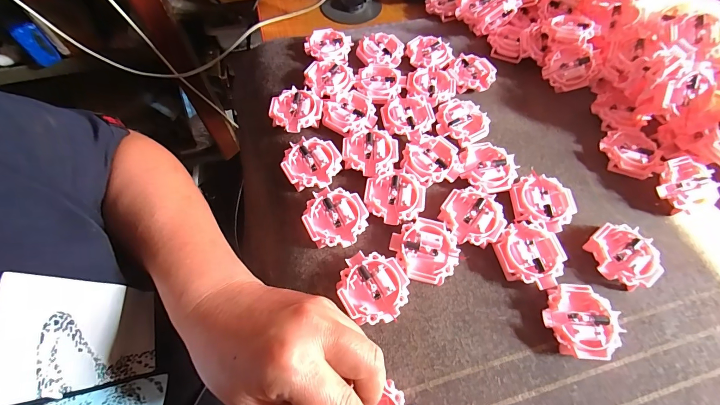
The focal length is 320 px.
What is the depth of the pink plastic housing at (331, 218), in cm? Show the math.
Edge pixels: (301, 216), (368, 216)
True size ≈ 5.8 cm
Apparent size = 368 - 301 = 67 px
Depth = focal length * true size / apparent size = 320 * 5.8 / 67 = 27.7 cm
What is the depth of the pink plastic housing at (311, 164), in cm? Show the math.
Edge pixels: (280, 165), (341, 165)
True size ≈ 5.8 cm
Apparent size = 341 - 280 = 61 px
Depth = focal length * true size / apparent size = 320 * 5.8 / 61 = 30.4 cm
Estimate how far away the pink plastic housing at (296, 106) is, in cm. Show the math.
Edge pixels: (269, 109), (322, 109)
True size ≈ 5.5 cm
Apparent size = 322 - 269 = 53 px
Depth = focal length * true size / apparent size = 320 * 5.5 / 53 = 33.2 cm
